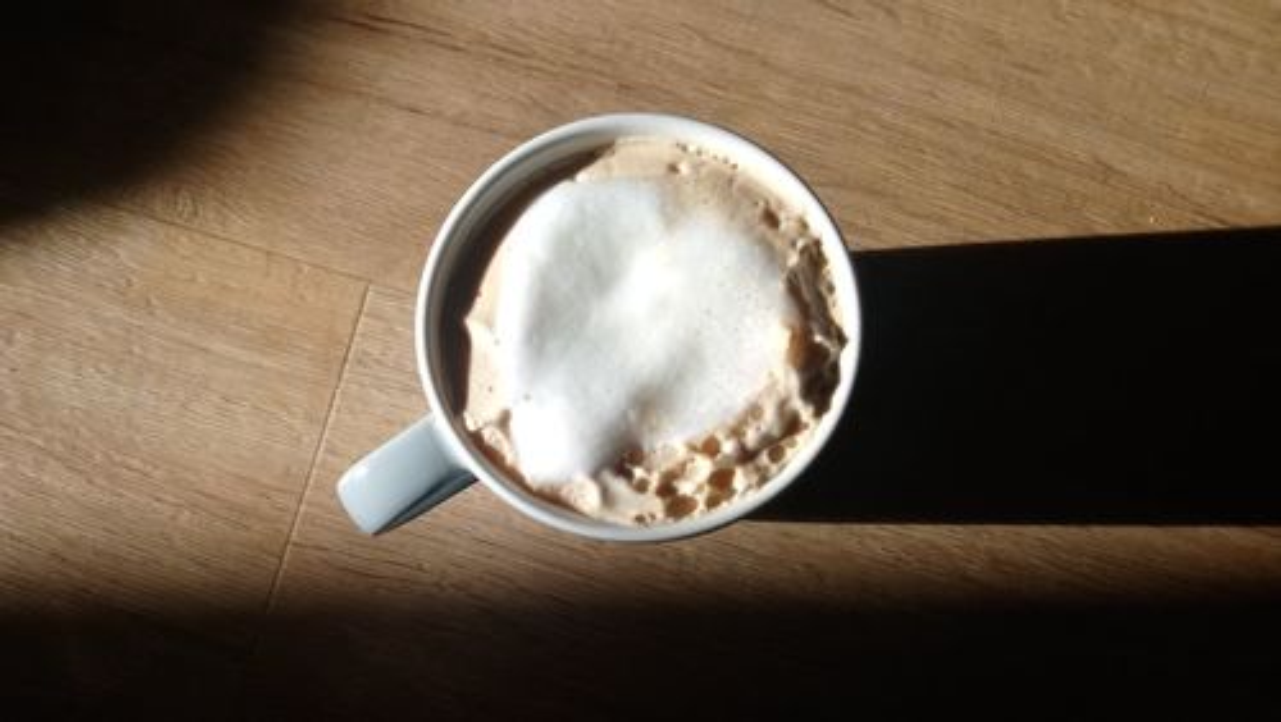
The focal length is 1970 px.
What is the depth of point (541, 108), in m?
0.47
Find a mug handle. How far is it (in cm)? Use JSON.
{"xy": [403, 480], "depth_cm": 40.7}
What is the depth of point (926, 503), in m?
0.46
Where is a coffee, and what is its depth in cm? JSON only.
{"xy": [649, 339], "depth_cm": 39.0}
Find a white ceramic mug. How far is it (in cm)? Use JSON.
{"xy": [447, 436], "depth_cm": 40.0}
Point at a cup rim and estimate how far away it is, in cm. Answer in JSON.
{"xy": [611, 134], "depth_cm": 40.9}
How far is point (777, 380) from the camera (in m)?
0.39
